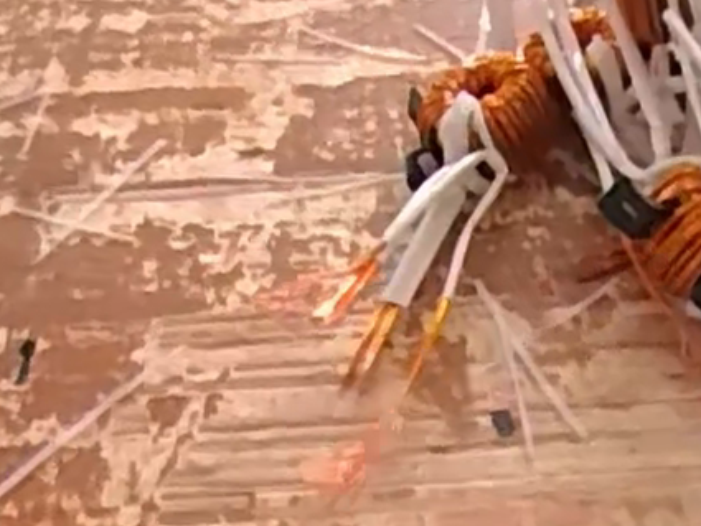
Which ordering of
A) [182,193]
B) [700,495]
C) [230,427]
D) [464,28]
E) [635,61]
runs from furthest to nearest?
[464,28] → [182,193] → [635,61] → [230,427] → [700,495]

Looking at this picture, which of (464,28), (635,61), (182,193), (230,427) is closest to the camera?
(230,427)

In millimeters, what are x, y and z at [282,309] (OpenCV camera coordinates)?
(-41, 28, 750)

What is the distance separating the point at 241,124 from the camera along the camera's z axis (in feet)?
2.949

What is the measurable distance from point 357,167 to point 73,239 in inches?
7.81

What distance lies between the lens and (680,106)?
0.810 meters

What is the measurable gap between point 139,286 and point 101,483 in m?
0.155

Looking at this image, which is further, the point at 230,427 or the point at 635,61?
the point at 635,61

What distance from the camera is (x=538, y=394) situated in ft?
2.228

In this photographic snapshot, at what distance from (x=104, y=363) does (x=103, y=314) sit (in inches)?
1.81

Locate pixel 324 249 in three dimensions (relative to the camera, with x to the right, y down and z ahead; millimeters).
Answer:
(-17, -9, 790)

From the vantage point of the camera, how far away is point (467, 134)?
0.783m

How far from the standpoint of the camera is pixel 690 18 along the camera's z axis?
2.318ft

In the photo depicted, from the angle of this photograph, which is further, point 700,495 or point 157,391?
point 157,391

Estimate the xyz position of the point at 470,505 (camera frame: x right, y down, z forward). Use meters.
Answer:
(0.064, 0.127, 0.635)

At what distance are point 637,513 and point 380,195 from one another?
0.976 feet

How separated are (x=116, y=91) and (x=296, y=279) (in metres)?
0.270

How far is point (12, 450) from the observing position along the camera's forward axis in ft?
2.258

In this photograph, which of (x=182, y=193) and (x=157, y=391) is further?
(x=182, y=193)

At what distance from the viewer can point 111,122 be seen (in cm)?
91.1

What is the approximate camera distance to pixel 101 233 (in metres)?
0.820

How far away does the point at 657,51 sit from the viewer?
775 mm

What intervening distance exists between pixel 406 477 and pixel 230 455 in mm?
99
